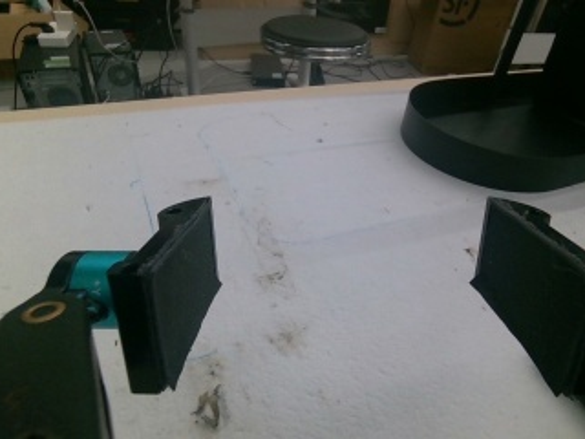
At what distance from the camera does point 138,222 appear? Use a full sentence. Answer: As far as I can tell, point 138,222 is 241 millimetres from the camera.
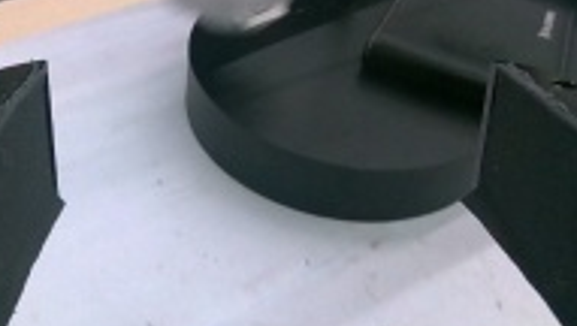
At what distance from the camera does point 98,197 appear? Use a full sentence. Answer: As far as I can tell, point 98,197 is 268 millimetres from the camera.
